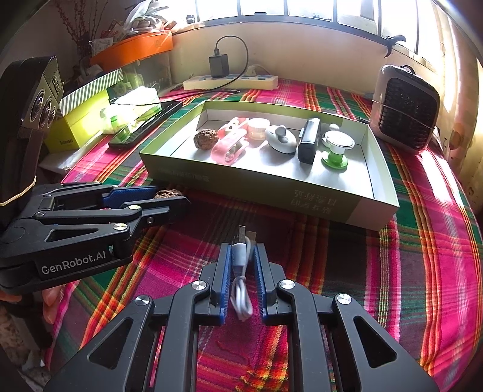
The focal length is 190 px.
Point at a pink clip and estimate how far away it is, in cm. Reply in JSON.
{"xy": [220, 151], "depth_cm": 18.1}
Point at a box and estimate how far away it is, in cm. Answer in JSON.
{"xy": [359, 196], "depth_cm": 11.3}
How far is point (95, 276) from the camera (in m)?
0.12
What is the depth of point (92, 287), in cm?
11.4
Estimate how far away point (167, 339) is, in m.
0.05
